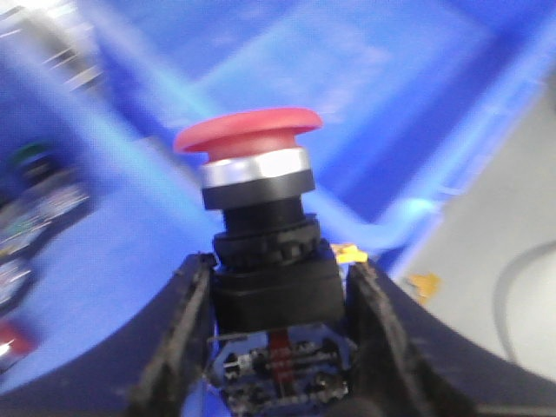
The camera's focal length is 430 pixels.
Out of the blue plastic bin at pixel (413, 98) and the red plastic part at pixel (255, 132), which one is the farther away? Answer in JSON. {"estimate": "blue plastic bin"}
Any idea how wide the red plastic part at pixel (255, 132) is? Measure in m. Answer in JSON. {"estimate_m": 0.011}
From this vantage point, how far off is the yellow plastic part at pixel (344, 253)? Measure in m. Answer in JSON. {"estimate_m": 0.120}
